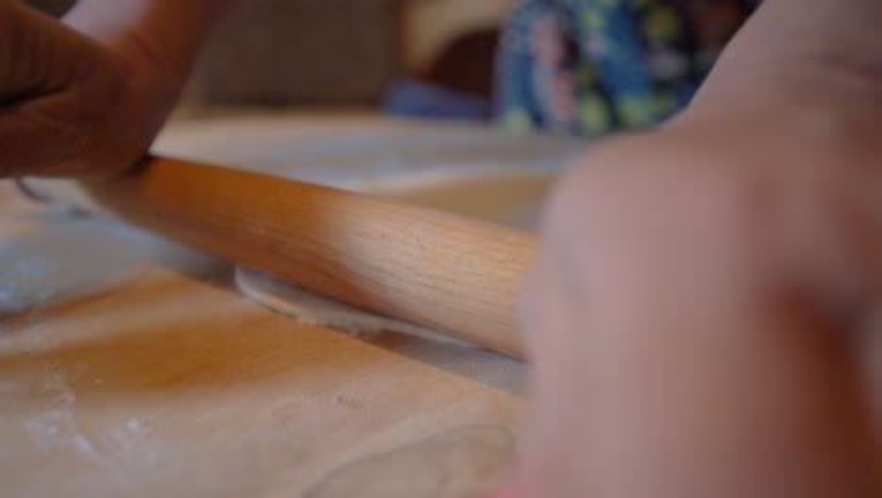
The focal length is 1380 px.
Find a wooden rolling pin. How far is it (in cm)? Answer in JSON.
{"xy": [328, 242], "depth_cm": 59.3}
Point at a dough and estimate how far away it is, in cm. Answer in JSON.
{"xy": [325, 308], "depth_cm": 61.4}
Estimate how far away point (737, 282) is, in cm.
40.1
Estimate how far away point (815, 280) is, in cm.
39.9
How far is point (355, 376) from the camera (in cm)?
55.0
